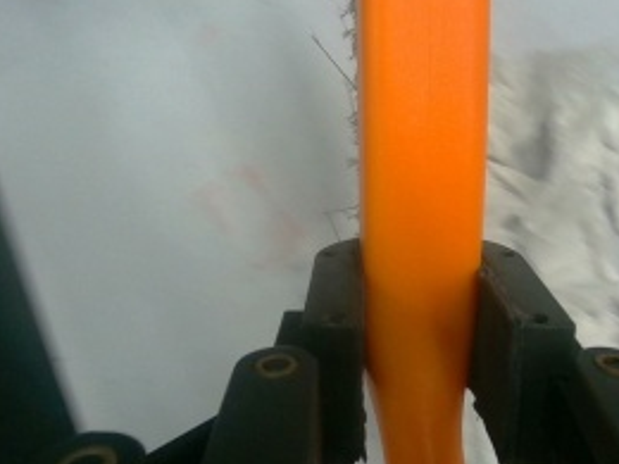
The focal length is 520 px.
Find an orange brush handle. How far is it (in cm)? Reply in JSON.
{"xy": [422, 8], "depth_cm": 8.1}
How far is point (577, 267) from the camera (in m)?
0.20
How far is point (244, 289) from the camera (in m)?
0.21
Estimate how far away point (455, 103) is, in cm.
8.4
